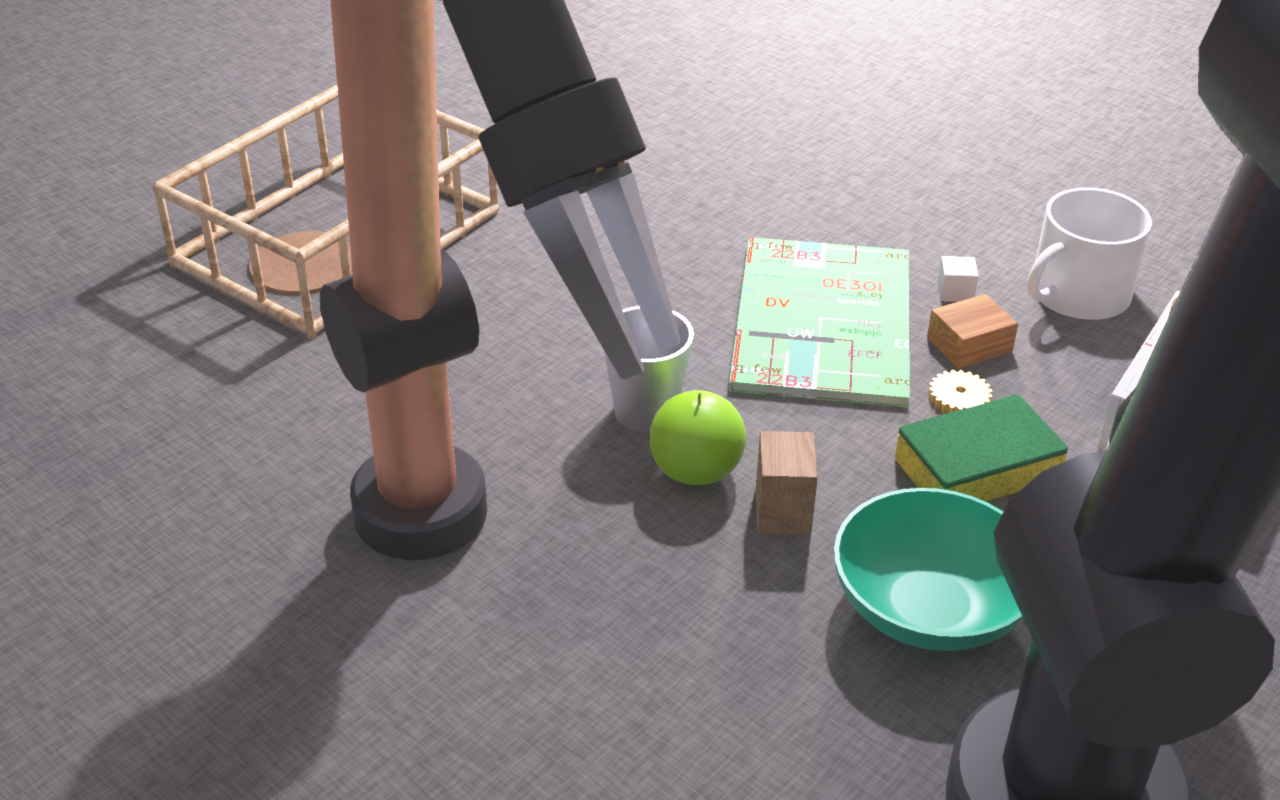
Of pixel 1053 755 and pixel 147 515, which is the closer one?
pixel 1053 755

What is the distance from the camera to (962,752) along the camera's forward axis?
0.932m

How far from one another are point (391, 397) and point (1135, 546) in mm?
493

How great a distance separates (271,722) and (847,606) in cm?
39.3

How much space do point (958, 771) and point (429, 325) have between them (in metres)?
0.427

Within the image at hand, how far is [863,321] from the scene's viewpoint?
130.6 cm

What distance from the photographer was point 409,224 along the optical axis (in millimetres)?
932

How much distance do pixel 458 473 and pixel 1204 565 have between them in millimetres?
547

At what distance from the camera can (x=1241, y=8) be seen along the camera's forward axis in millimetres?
654

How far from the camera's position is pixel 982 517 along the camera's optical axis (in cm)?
109.1

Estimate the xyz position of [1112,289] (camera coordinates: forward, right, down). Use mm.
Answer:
(1310, 400, -94)

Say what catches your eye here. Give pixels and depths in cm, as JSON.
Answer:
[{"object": "book", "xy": [823, 323], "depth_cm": 130.3}]

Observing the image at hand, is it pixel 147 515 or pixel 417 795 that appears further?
pixel 147 515

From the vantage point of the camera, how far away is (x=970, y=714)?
959 millimetres

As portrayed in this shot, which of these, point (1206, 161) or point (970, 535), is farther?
point (1206, 161)

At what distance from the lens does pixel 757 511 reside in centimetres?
113.1

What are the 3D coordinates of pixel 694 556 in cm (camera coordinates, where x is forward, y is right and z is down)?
(110.6, 3.9, 11.2)

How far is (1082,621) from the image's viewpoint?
2.533ft
